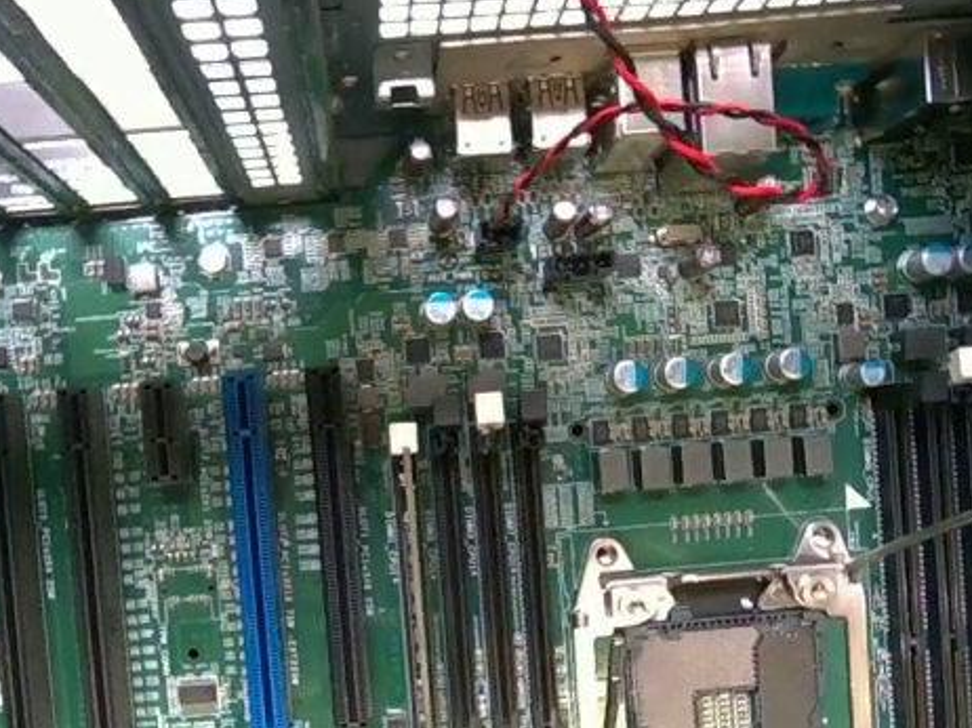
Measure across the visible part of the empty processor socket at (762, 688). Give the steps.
Real span ≈ 7.8 cm
Opposite edges: (576, 701), (874, 681)
Apparent span = √((874 - 576)² + (701 - 681)²) = 299 px
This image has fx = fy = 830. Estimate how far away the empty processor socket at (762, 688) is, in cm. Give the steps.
Distance = focal length · real span / apparent span = 830 · 7.8 / 299 = 21.7 cm
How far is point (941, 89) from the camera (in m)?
0.185
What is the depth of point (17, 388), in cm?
21.1
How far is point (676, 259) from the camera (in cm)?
21.1
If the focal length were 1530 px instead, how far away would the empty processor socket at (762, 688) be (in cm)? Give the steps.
Distance = focal length · real span / apparent span = 1530 · 7.8 / 299 = 39.9 cm
